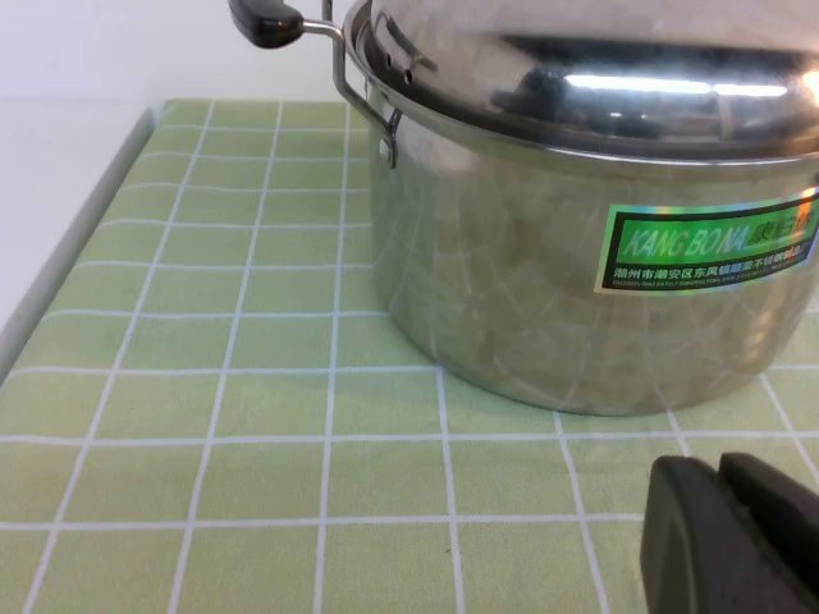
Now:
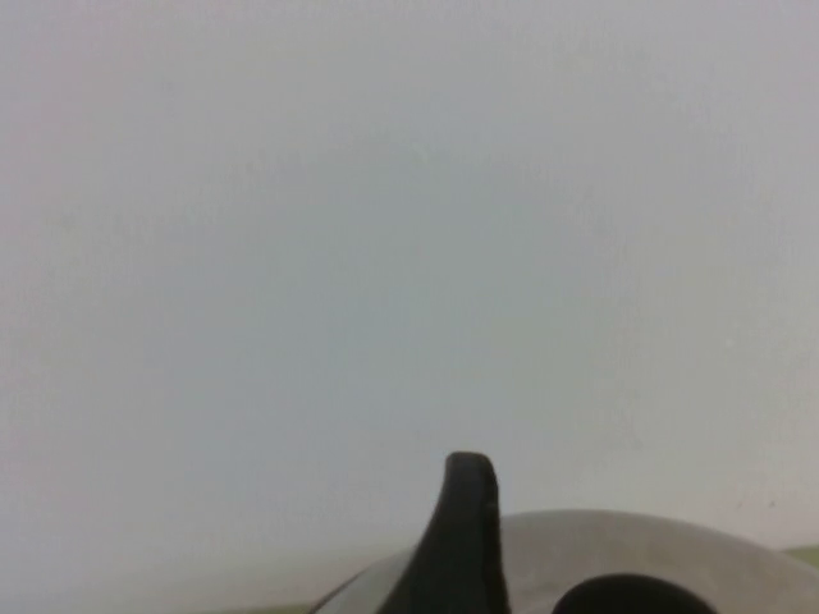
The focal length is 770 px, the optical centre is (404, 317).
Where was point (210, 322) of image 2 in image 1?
out of view
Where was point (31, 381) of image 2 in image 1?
out of view
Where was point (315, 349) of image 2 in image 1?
out of view
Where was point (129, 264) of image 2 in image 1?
out of view
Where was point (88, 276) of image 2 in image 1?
out of view
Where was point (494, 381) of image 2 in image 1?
out of view
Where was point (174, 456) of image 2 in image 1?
out of view
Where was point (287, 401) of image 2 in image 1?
out of view
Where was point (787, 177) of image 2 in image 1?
out of view
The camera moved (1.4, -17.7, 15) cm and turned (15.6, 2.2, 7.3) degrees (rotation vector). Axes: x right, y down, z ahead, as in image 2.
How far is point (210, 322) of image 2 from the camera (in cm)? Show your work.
Same point in image 1: out of view, so can't triangulate
Depth ≈ 35.6 cm
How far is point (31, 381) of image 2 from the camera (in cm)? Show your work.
Same point in image 1: out of view, so can't triangulate
Depth ≈ 36.1 cm
